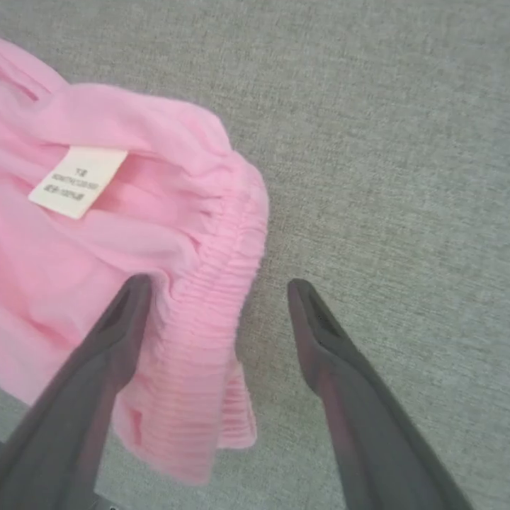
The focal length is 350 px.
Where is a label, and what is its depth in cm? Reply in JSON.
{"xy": [77, 181], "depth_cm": 13.3}
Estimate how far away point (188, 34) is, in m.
0.142
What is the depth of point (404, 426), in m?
0.063
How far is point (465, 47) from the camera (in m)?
0.118
